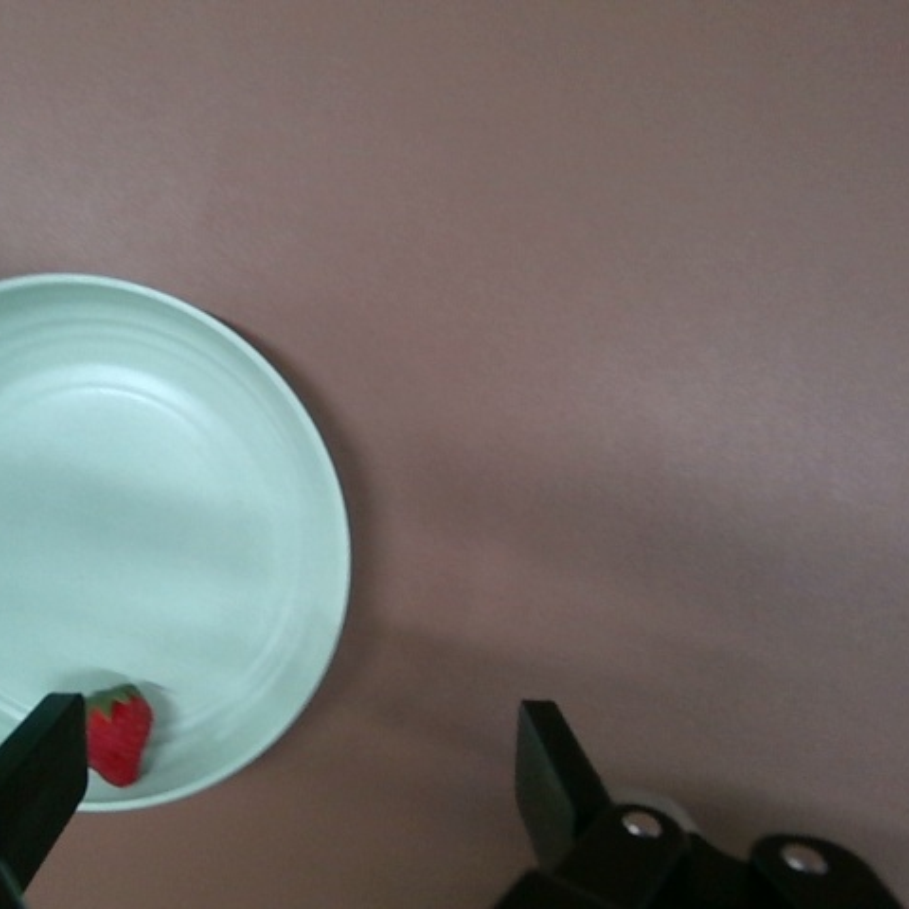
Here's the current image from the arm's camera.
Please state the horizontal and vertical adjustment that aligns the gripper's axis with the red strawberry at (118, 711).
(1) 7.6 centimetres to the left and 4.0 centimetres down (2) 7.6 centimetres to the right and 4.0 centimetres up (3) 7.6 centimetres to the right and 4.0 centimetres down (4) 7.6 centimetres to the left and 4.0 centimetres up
1
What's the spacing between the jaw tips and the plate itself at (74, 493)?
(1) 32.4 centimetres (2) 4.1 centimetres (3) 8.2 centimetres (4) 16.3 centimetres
4
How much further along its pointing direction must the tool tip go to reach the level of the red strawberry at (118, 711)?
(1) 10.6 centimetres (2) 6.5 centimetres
1
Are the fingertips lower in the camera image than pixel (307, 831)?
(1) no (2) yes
1
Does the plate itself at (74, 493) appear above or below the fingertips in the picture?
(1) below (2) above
2
